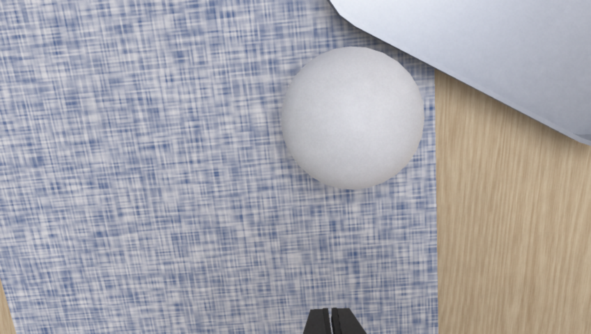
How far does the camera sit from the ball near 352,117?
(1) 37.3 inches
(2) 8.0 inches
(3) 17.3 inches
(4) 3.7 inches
(2)
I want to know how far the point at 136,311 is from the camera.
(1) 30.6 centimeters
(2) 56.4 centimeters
(1)
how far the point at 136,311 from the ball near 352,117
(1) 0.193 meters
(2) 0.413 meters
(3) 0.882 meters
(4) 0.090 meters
(1)
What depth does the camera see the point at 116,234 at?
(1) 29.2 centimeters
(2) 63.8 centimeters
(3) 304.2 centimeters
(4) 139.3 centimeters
(1)
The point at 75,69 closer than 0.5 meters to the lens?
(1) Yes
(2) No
(1)
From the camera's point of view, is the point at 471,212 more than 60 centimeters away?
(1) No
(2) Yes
(1)
